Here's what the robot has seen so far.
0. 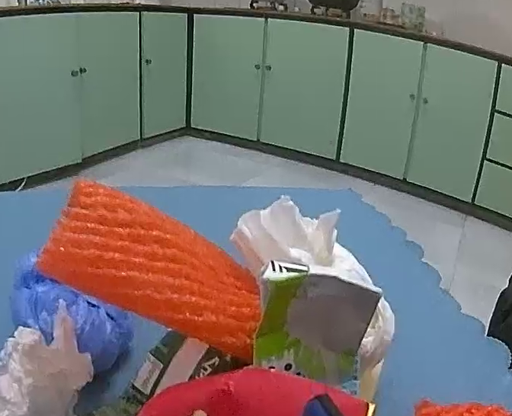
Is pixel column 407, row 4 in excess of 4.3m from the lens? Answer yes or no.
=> No.
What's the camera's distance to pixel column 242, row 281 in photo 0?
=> It's 0.21m away.
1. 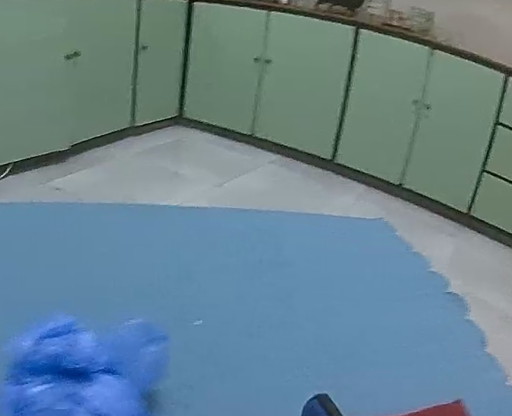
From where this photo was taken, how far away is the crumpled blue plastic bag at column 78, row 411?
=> 0.17m.
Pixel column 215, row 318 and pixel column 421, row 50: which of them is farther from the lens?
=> Looks like pixel column 421, row 50.
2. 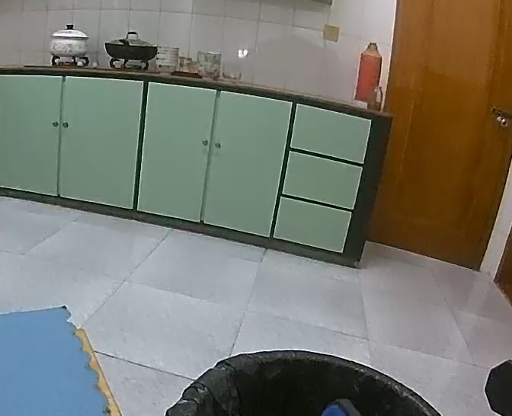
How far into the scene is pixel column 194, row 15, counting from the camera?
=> About 2.65m.
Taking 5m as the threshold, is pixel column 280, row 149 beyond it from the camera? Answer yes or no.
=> No.
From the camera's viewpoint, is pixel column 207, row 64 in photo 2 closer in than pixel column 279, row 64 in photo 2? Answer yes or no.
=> Yes.
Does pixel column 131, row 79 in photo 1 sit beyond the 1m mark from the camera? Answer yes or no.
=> Yes.
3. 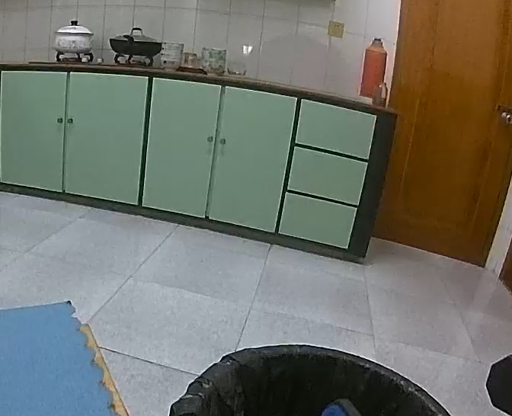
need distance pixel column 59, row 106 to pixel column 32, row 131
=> roughly 0.24m
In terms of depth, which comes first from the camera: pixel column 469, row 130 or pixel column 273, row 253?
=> Closer: pixel column 273, row 253
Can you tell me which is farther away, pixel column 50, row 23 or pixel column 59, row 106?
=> Pixel column 50, row 23 sits farther back.
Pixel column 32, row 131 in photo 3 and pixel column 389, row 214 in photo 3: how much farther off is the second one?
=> 0.42m, approximately.
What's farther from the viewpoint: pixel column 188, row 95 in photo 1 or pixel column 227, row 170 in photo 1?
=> Pixel column 188, row 95 in photo 1 is the more distant one.
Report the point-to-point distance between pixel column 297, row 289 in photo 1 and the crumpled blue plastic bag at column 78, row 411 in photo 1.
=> Approximately 0.22m.
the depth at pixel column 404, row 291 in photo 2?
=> Approximately 2.22m.
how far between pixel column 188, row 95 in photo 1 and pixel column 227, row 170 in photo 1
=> Around 0.75m.
